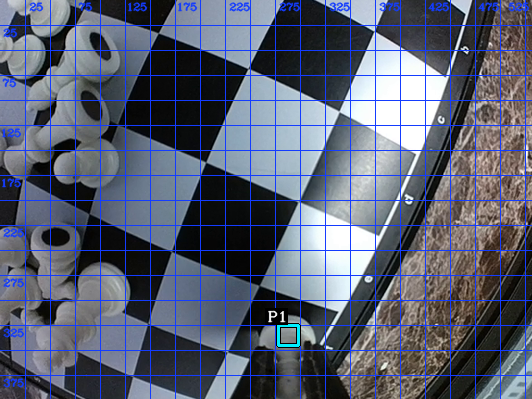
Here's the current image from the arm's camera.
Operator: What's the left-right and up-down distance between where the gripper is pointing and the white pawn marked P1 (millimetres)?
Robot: 0 mm left, 5 mm up
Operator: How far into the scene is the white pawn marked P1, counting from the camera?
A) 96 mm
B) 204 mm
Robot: A) 96 mm
